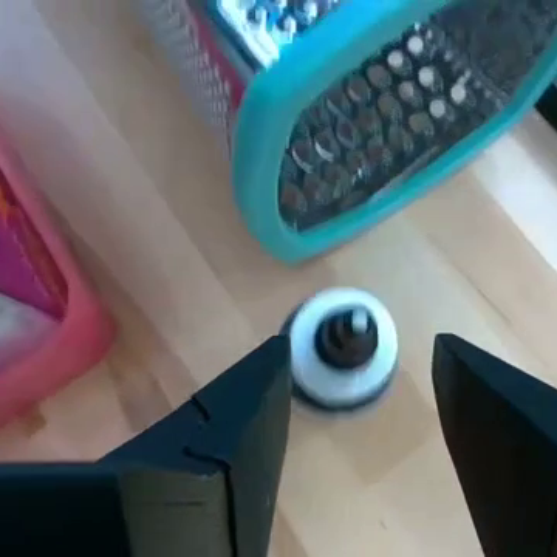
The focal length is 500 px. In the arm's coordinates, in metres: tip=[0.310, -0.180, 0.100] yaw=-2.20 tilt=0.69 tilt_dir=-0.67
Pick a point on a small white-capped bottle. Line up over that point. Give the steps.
Small white-capped bottle: at (344, 348)
Going straight down, the gripper lands at: (368, 367)
Error right in the image ≈ -0.006 m
Error up in the image ≈ 0.003 m
Image right, in the arm's axes = (cos(yaw), sin(yaw)) = (cos(-2.20), sin(-2.20)) = (-0.589, -0.808)
Image up, in the arm's axes = (-sin(yaw), cos(yaw)) = (0.808, -0.589)
Move = error right * image right + error up * image up = -0.006 * (-0.589, -0.808) + 0.003 * (0.808, -0.589) = (0.006, 0.003) m
New position = tip + move = (0.310, -0.180) + (0.006, 0.003) = (0.316, -0.177) m
Distance to move = sqrt(0.006^2 + 0.003^2) = 0.007 m
Lined up before the move (within 0.02 m)? 0.007 < 0.02, so yes
